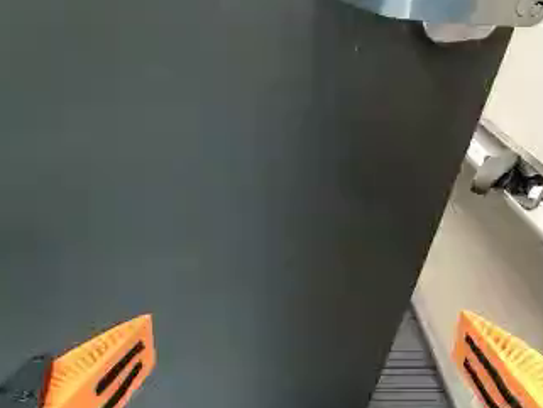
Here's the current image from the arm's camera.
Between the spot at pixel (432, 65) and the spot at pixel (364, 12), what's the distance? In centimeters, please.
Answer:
8.4 centimeters.
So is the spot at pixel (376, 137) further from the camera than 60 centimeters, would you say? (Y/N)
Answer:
N.
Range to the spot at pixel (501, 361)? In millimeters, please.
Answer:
136 millimeters.
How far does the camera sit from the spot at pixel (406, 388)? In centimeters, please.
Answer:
112.0 centimeters.
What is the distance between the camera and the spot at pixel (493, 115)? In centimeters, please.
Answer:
89.8 centimeters.
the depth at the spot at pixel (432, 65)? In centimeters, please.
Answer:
34.6 centimeters.
